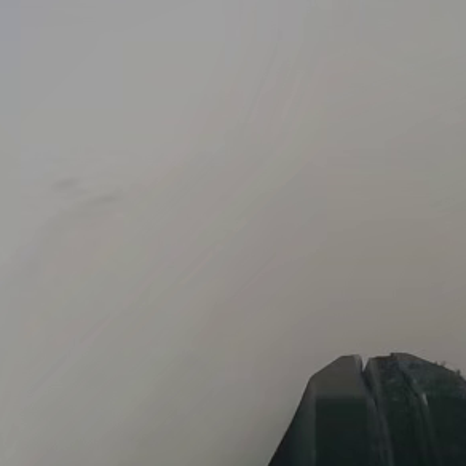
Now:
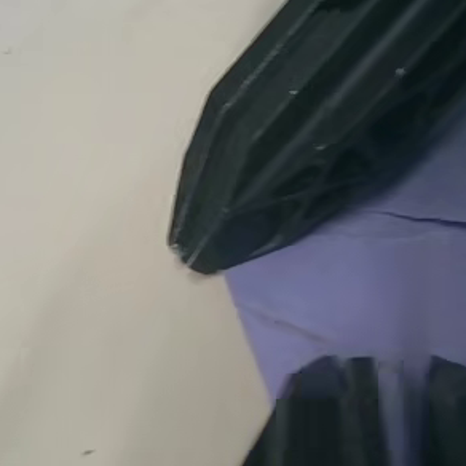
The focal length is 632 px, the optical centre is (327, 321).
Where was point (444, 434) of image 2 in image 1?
on the gripper
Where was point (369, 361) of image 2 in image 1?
on the gripper
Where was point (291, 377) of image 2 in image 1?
on the gripper
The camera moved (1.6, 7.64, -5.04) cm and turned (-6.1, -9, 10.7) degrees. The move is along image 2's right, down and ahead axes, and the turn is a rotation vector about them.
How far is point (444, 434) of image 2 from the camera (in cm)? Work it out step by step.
Same point in image 1: it moves with the camera, so can't triangulate
Estimated depth ≈ 7.4 cm
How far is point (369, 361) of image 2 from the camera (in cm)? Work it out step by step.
Same point in image 1: it moves with the camera, so can't triangulate
Estimated depth ≈ 8.5 cm
